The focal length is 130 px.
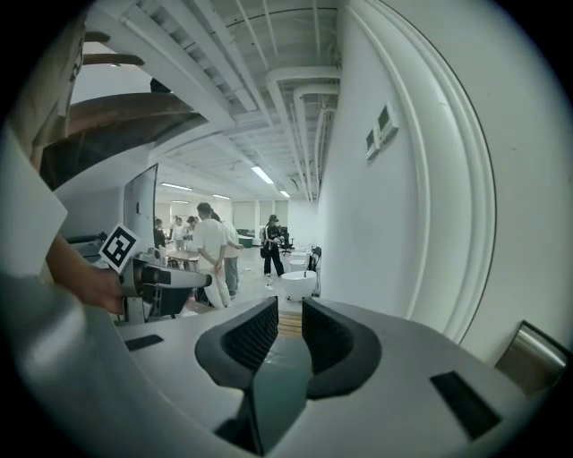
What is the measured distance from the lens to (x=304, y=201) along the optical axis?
417.3 centimetres

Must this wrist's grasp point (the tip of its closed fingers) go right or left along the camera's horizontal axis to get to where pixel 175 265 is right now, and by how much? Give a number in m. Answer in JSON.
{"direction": "left", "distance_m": 3.102}

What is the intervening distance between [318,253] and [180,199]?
453.0 centimetres

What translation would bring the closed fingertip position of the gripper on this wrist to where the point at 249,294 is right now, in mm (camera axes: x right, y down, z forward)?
(-787, 1277, 2375)

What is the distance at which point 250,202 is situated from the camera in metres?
4.19

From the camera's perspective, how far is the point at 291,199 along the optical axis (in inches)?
165.61

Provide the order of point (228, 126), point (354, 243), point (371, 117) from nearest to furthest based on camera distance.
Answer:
point (371, 117) → point (354, 243) → point (228, 126)

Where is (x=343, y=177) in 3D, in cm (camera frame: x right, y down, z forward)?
(38.0, -35.7, 87.5)

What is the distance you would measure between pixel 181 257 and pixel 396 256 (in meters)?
3.34

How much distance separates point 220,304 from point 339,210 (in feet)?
6.54

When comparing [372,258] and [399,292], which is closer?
[399,292]

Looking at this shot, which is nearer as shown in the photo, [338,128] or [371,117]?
[371,117]

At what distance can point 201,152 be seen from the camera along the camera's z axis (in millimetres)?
2179

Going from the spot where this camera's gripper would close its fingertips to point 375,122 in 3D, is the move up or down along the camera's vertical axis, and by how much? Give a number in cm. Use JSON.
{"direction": "up", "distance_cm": 37.6}

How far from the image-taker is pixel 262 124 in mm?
1336

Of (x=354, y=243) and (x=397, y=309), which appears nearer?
(x=397, y=309)

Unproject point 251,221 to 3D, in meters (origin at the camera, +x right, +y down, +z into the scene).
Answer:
(-1.235, -0.228, 4.295)

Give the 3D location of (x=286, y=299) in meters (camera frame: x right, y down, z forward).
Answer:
(-0.058, 1.363, 2.416)

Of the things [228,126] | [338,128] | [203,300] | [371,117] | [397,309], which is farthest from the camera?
[203,300]

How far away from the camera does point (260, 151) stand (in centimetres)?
219.1

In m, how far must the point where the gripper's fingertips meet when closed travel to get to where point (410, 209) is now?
0.28

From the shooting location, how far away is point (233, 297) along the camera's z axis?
2.31m

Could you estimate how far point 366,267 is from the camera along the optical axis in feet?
1.42

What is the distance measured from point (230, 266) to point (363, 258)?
2334 mm

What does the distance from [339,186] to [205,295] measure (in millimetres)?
2474

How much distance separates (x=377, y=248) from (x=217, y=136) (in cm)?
215.3

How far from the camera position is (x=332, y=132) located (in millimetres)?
1247
